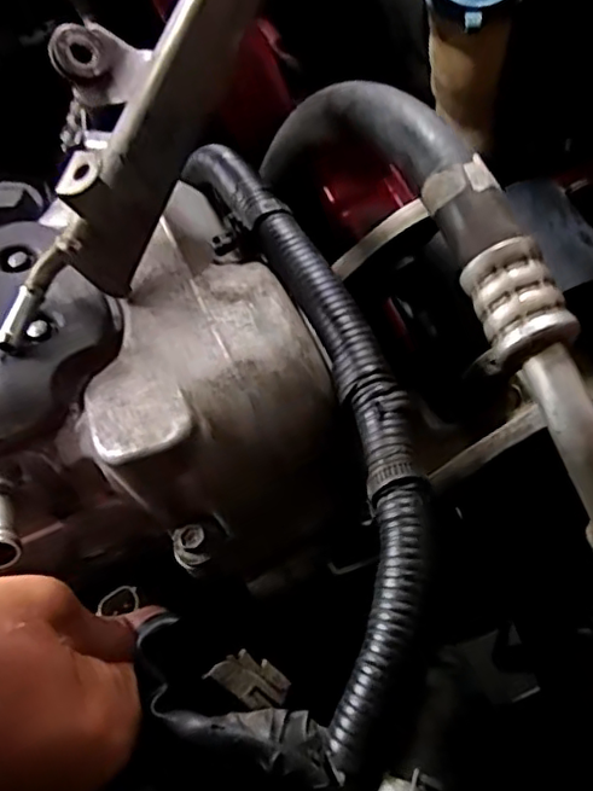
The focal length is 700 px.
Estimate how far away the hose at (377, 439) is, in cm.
26.7
